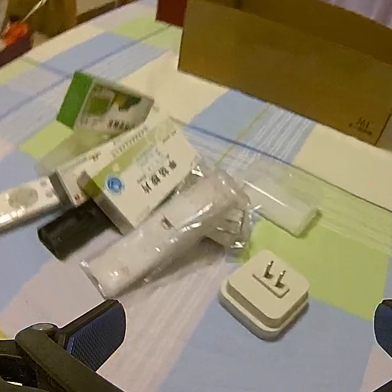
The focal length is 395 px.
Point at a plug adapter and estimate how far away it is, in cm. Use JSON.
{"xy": [265, 296], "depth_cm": 31.2}
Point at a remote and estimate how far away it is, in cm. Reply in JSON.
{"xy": [5, 209], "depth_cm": 32.7}
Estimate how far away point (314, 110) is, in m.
0.566
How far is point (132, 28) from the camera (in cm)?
68.4
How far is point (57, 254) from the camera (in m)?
0.320
